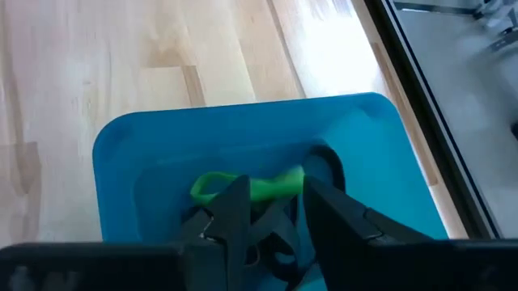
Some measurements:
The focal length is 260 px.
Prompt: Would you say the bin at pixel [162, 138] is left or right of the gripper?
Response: left

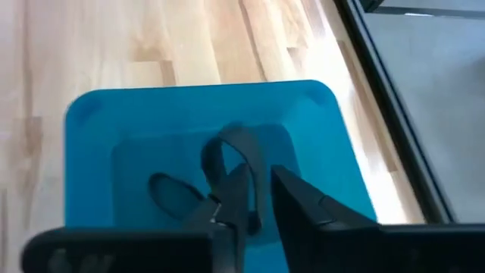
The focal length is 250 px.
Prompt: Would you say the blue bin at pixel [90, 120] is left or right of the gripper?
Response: left

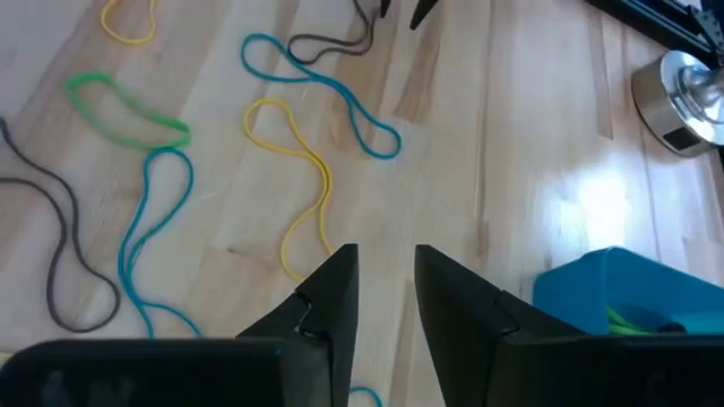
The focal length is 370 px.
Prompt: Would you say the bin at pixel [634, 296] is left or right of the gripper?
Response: right

